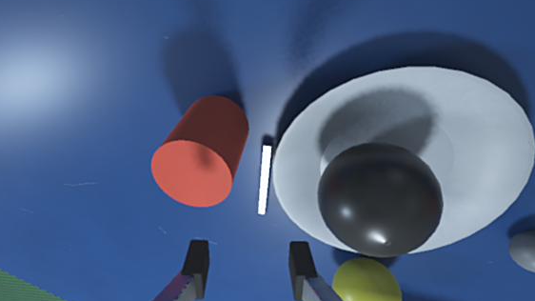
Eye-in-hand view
Q: Gripper needs to face the cylinder at x=202, y=152. What's the shift across and up/down?
A. 25 millimeters right / 39 millimeters down
B. 25 millimeters left / 39 millimeters down
C. 25 millimeters right / 39 millimeters up
D. 25 millimeters left / 39 millimeters up
A: D
Q: Find the left/right offset of the driver bit at x=265, y=175 relative to the tips of the gripper.
A: 12 millimeters right
Q: What left/right and up/down correction puts the ball at x=380, y=199 dead ahead of the jaws?
A. 64 millimeters left / 23 millimeters down
B. 64 millimeters right / 23 millimeters up
C. 64 millimeters left / 23 millimeters up
D. 64 millimeters right / 23 millimeters down
A: B
Q: Tell me how much farther the gripper must advance to line up with the point at x=147, y=205.
A. 41 millimeters
B. 59 millimeters
C. 86 millimeters
D. 124 millimeters
A: D
Q: teleop check: sideways distance from claw to the ball at x=527, y=250?
A. 191 millimeters right
B. 191 millimeters left
A: A
